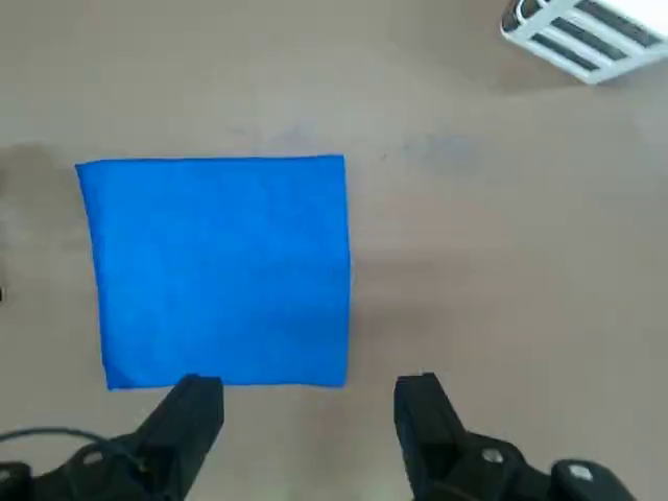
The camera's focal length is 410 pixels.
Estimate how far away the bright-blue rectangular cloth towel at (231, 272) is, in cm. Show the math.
True span: about 37.8 cm
Opposite edges: (95, 275), (348, 270)
Apparent span = sqrt((348 - 95)^2 + (275 - 270)^2) = 253 px
Depth = focal length * true span / apparent span = 410 * 37.8 / 253 = 61.3 cm
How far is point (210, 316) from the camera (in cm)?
61.3
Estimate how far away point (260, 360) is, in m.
0.63
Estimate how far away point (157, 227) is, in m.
0.59
